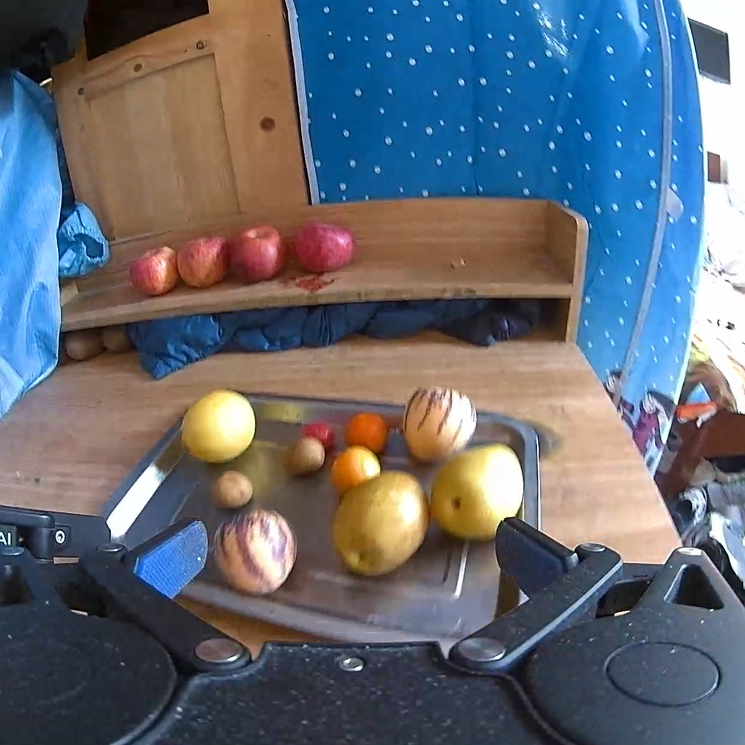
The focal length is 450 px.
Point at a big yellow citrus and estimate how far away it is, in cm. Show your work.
Pixel: (219, 426)
Endpoints: (185, 449), (252, 406)
Span in pixels = sqrt((252 - 185)^2 + (449 - 406)^2) = 80 px
Physical span: about 6.3 cm
Depth = focal length * physical span / span in pixels = 450 * 6.3 / 80 = 35.4 cm
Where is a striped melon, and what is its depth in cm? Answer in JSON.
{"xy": [255, 550], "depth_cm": 22.7}
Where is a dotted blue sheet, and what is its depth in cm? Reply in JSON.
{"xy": [466, 102], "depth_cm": 39.9}
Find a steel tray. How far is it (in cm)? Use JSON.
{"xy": [490, 593], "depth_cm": 23.6}
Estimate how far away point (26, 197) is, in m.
0.442
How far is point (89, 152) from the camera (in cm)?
47.0
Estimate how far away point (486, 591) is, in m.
0.237
